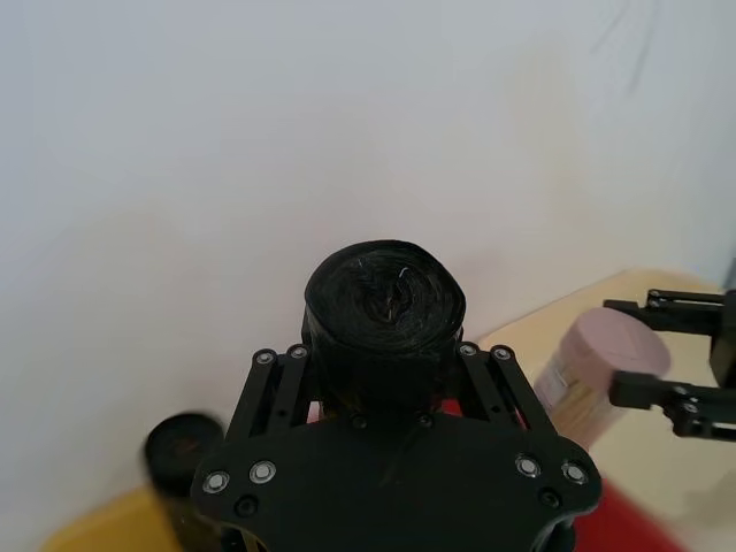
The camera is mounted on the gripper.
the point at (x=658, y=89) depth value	482 millimeters
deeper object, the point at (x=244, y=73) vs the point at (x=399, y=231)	the point at (x=399, y=231)
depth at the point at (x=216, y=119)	276 millimeters
